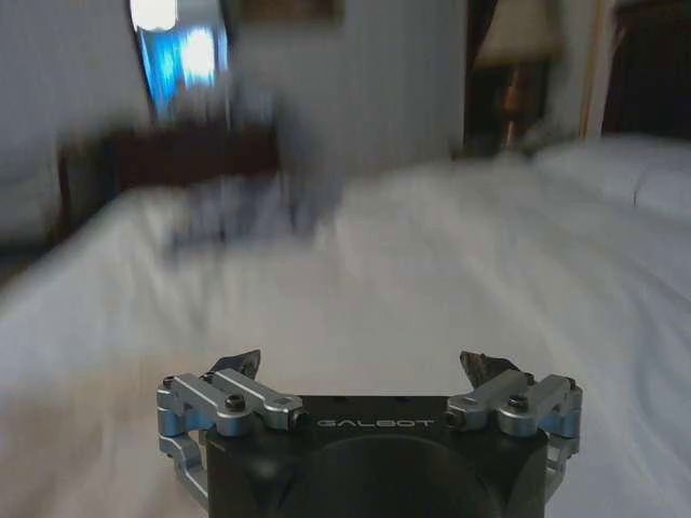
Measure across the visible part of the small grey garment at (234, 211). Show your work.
Physical span: about 37.8 cm
Endpoints: (186, 217), (311, 203)
Span in pixels = sqrt((311 - 186)^2 + (217 - 203)^2) = 126 px
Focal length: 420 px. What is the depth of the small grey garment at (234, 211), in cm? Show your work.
Depth = focal length * physical span / span in pixels = 420 * 37.8 / 126 = 126.0 cm
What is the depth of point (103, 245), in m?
1.28
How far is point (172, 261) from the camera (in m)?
1.06
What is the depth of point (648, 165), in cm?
125.9
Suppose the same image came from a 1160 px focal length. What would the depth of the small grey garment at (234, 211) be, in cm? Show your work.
Depth = focal length * physical span / span in pixels = 1160 * 37.8 / 126 = 348.0 cm
